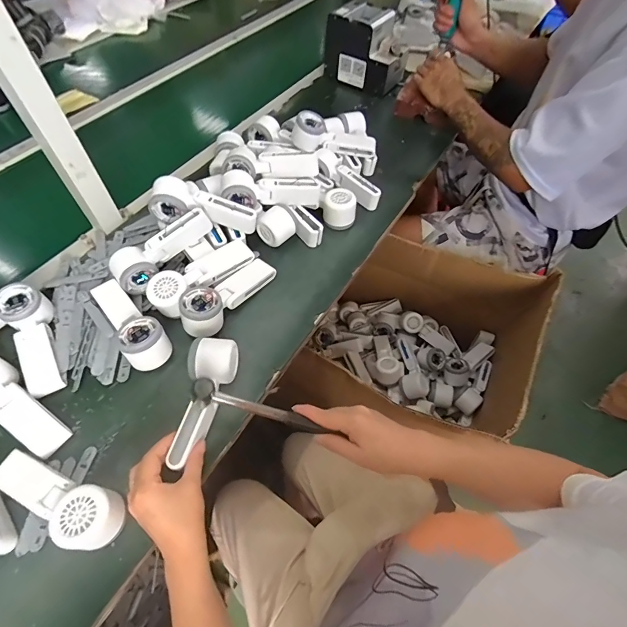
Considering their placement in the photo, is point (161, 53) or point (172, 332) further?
point (161, 53)

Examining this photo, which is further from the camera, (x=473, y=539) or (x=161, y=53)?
(x=161, y=53)

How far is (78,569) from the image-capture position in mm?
402

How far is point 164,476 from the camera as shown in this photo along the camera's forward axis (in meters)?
0.409

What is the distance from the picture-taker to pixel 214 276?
566 millimetres

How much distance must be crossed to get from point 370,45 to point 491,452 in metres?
0.940

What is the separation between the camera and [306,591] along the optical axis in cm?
50.9

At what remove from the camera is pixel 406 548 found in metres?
0.309

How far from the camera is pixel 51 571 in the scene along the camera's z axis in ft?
1.319

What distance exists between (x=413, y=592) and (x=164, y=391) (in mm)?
377

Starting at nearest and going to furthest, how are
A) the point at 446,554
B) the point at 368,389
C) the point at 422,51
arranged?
the point at 446,554
the point at 368,389
the point at 422,51

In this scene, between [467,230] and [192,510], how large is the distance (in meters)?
0.884

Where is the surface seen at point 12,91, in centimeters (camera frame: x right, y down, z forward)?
(-37.2, -27.4, 45.7)

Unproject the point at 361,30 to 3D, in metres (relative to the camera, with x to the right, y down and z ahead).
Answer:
(0.114, -0.672, 0.879)

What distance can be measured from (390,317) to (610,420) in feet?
3.193

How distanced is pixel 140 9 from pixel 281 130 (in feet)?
2.924

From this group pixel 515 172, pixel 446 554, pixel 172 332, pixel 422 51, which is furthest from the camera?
pixel 422 51

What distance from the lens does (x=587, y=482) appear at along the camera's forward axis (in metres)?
0.330

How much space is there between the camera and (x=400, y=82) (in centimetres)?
99.6

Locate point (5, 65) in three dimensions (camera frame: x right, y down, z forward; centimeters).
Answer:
(-36.1, -29.0, 43.3)

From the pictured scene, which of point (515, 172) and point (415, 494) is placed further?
point (515, 172)

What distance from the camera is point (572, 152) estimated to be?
0.723m

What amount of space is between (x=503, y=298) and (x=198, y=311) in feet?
2.352
